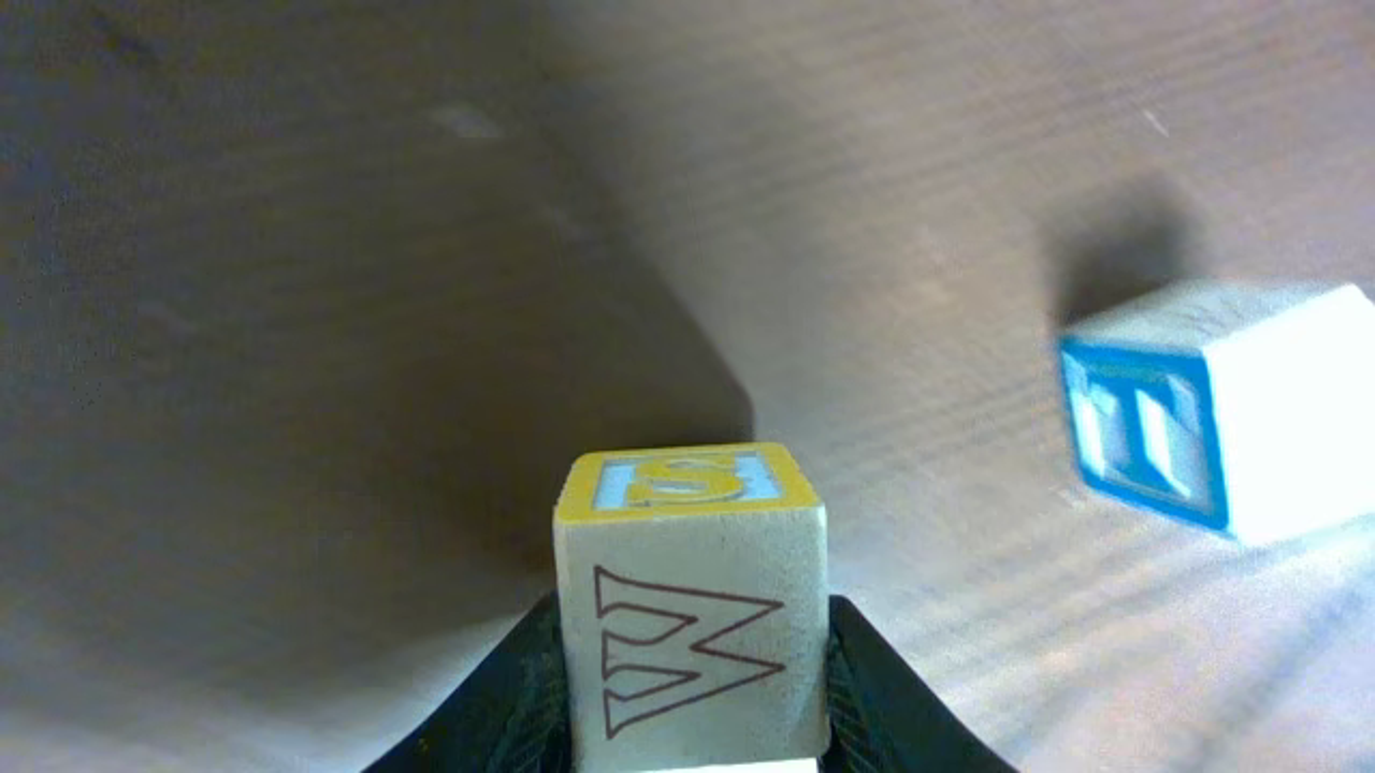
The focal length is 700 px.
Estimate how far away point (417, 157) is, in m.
0.091
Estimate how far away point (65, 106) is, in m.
0.080
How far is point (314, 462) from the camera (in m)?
0.093
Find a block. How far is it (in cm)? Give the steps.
Location: (690, 524)
Edge pixels: (561, 615), (825, 599)
Size in the image = sqrt((825 - 561)^2 + (615 - 599)^2) = 264 px
Actual size: about 3.0 cm
Depth = focal length * actual size / size in the image = 700 * 3.0 / 264 = 8.0 cm
